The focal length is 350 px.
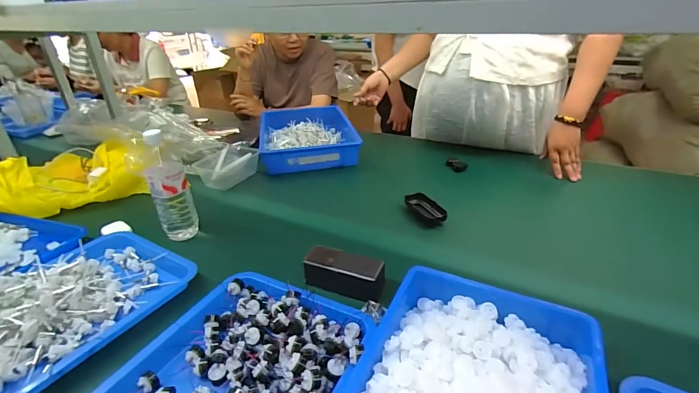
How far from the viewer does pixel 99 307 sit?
0.554 meters

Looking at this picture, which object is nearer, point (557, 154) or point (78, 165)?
point (557, 154)

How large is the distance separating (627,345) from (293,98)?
1362mm

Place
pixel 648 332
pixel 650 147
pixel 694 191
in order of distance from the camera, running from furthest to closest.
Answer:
pixel 650 147 > pixel 694 191 > pixel 648 332

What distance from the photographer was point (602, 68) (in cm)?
88.1

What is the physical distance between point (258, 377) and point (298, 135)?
846 millimetres

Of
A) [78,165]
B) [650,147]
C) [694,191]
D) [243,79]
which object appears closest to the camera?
[694,191]

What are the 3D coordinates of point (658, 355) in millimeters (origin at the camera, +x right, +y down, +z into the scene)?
(497, 256, 568)

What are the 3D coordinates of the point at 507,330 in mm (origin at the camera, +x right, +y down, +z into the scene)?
(206, 175, 461)

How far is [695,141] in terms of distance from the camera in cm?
154.4

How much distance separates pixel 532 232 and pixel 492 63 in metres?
0.452

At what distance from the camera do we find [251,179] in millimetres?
1046

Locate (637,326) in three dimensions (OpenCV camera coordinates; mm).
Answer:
(487, 221, 597)

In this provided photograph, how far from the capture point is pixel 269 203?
37.95 inches

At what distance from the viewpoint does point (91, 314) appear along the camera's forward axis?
546 millimetres

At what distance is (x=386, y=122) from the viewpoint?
1.719 meters

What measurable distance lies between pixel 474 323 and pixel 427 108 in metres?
0.796

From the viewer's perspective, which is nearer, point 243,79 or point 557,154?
point 557,154

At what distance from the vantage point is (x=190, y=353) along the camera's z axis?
1.537 feet

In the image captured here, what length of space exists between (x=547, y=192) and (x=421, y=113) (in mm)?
462

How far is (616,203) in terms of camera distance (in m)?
0.876

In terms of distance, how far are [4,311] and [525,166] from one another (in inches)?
43.96
